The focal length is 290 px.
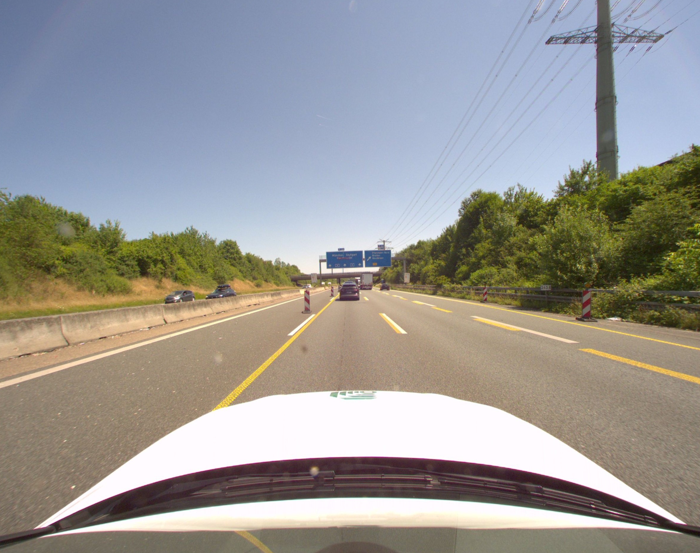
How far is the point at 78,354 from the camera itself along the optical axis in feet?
21.0

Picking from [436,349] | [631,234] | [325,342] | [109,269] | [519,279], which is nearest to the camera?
[436,349]

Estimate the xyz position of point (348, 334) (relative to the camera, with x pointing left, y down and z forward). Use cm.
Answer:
(4, 171, 855)

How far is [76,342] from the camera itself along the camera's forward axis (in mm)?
7676

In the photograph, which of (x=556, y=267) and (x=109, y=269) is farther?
(x=109, y=269)

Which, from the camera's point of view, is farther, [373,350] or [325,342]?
[325,342]

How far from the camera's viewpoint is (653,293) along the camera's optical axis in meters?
10.7

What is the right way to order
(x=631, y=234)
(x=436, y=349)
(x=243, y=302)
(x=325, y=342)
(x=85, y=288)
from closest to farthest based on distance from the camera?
(x=436, y=349) < (x=325, y=342) < (x=631, y=234) < (x=243, y=302) < (x=85, y=288)

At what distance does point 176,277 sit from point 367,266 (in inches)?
1630

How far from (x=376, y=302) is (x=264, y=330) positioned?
1450cm

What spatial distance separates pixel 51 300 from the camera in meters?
27.6

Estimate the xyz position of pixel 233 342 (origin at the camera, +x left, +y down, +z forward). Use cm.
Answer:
(305, 173, 752)

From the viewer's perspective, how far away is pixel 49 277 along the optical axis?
30.5 m

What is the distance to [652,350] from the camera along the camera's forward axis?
625 cm

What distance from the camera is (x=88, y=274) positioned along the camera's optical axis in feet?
109

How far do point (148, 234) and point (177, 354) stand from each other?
2328 inches

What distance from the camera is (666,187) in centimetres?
1579

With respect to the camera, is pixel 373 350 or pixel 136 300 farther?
pixel 136 300

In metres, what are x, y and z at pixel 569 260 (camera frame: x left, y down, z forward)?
(-12.65, -0.92, 16.63)

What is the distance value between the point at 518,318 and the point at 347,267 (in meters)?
61.3

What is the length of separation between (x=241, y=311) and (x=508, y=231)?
87.5ft

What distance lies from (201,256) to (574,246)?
234ft

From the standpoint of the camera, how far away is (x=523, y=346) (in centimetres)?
679
